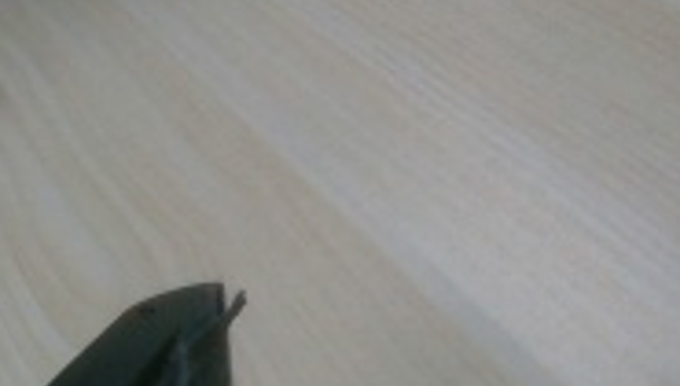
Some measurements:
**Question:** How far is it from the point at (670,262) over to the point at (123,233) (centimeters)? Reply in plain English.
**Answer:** The vector from the point at (670,262) to the point at (123,233) has a length of 12.0cm.

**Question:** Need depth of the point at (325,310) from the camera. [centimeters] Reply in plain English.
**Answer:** Looking through the camera, the point at (325,310) is about 15.7cm away.

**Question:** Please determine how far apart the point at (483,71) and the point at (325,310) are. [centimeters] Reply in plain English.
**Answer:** Straight-line distance, the point at (483,71) to the point at (325,310): 6.4cm.

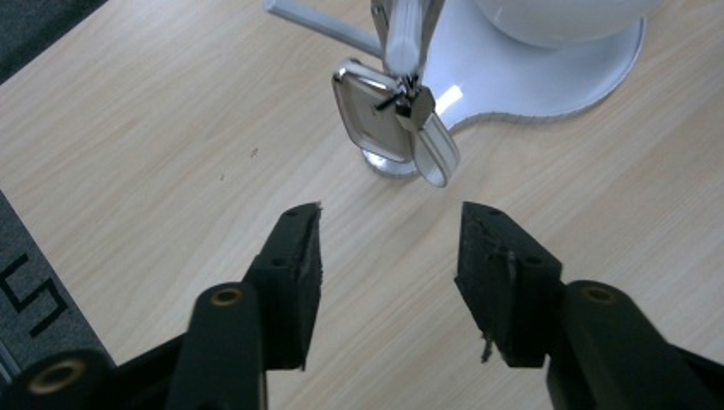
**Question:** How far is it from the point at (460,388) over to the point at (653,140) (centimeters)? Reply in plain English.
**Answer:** The vector from the point at (460,388) to the point at (653,140) has a length of 23.9cm.

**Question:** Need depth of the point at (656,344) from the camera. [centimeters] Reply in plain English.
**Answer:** Looking through the camera, the point at (656,344) is about 5.6cm away.

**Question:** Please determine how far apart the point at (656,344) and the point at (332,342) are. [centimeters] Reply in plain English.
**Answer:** Straight-line distance, the point at (656,344) to the point at (332,342): 24.8cm.

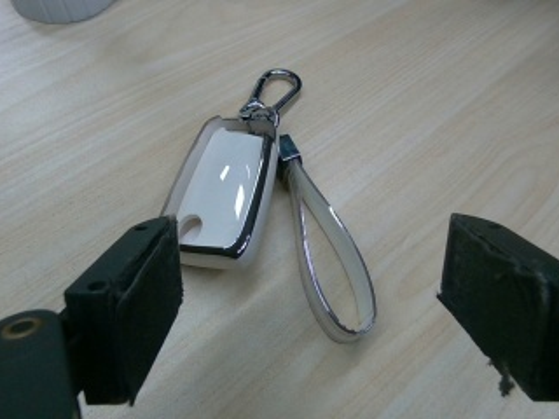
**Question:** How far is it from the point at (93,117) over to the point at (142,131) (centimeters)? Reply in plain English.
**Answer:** The vector from the point at (93,117) to the point at (142,131) has a length of 2.6cm.

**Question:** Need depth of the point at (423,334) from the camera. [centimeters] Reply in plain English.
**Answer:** Looking through the camera, the point at (423,334) is about 14.3cm away.

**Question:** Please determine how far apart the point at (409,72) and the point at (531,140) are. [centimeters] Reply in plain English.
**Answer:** Straight-line distance, the point at (409,72) to the point at (531,140): 7.4cm.

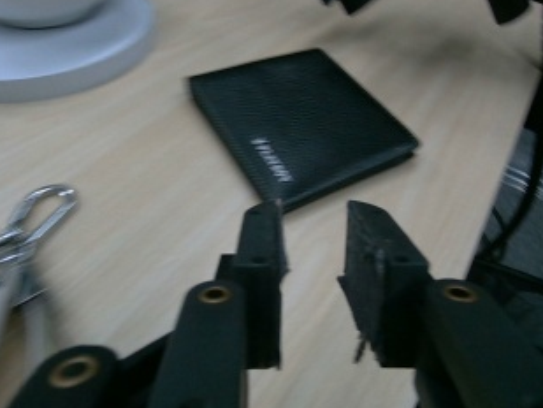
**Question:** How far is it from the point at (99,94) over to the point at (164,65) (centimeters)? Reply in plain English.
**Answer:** The vector from the point at (99,94) to the point at (164,65) has a length of 5.2cm.

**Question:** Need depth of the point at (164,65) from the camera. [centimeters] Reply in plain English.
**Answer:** Looking through the camera, the point at (164,65) is about 27.5cm away.

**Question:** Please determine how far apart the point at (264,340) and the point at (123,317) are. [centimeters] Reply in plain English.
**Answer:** Straight-line distance, the point at (264,340) to the point at (123,317): 9.8cm.

